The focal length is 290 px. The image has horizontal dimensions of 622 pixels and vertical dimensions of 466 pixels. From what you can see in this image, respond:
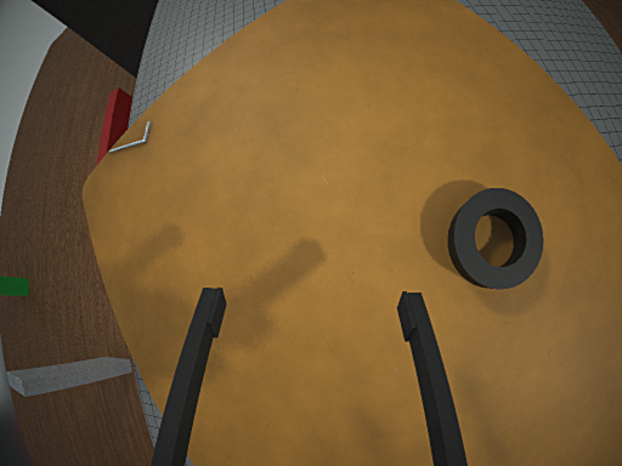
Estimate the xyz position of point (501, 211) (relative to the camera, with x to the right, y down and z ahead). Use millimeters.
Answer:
(108, -12, 142)

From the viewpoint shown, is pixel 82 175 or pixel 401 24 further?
pixel 82 175

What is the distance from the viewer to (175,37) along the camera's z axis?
264 mm

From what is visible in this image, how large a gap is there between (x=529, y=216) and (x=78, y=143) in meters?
2.714

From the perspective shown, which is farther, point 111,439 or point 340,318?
point 111,439

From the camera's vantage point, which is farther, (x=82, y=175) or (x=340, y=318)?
(x=82, y=175)

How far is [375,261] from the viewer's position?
0.170 m

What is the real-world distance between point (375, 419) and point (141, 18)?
1.396 meters

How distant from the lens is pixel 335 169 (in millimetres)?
185

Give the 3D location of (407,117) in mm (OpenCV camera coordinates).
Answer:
(64, -77, 178)

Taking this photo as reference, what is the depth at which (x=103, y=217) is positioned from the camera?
242 millimetres

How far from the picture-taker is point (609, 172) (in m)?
0.131

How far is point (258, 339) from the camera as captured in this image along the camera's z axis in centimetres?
18.2

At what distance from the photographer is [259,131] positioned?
205 millimetres

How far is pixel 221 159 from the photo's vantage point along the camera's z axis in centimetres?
21.0

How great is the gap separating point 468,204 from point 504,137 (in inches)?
2.61

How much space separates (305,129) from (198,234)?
0.108 meters
